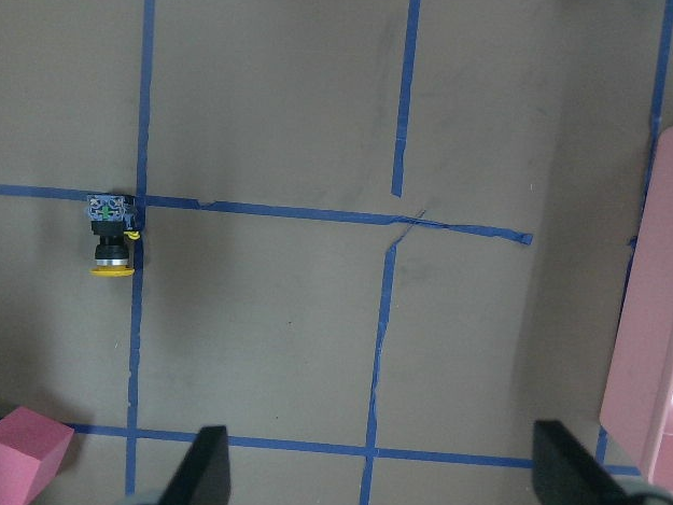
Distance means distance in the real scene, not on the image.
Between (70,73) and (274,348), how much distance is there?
0.32 m

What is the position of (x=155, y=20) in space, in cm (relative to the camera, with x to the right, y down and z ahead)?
(-16.5, -21.1, 45.7)

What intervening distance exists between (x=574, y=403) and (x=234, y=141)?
1.384 feet

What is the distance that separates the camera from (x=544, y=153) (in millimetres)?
468

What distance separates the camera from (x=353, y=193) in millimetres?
475

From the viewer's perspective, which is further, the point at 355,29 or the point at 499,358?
the point at 499,358

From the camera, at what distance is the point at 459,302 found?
1.597 ft

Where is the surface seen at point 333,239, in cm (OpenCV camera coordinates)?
(-0.3, -1.2, 48.0)

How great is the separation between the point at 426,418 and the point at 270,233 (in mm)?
242

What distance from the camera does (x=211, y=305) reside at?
49.0 centimetres

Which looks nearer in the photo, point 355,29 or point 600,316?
point 355,29

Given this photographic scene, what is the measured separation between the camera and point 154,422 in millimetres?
505

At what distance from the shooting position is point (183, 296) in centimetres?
48.9

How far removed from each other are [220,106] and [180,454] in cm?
34.9

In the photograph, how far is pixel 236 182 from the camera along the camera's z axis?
475mm

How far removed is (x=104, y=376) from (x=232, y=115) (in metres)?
0.29

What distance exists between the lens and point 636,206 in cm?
47.4

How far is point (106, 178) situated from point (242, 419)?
0.889ft

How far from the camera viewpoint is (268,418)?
0.50 metres

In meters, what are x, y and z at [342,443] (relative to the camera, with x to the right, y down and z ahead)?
(0.007, 0.193, 0.506)
